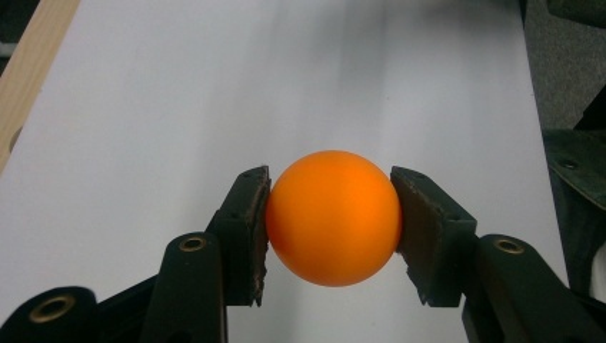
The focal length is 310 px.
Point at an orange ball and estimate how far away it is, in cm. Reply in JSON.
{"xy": [333, 213], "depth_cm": 7.1}
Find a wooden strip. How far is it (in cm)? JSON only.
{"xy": [22, 80], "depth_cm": 38.6}
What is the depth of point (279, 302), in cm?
23.5
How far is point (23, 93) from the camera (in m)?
0.38
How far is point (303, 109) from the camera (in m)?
0.29
